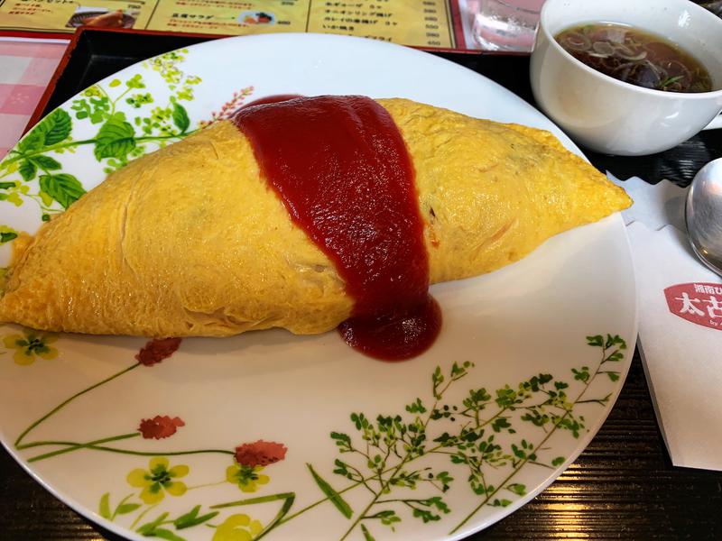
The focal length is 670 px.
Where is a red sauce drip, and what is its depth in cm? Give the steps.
Location: (353, 211)
Edges: (299, 99), (421, 352)
Size in pixels = sqrt((421 - 299)^2 + (352 - 99)^2) = 281 px
Real size: about 12.0 cm
Distance from the camera = focal length * real size / size in pixels = 670 * 12.0 / 281 = 28.6 cm
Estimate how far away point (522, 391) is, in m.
0.28
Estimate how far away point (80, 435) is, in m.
0.26
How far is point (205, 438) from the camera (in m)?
0.27
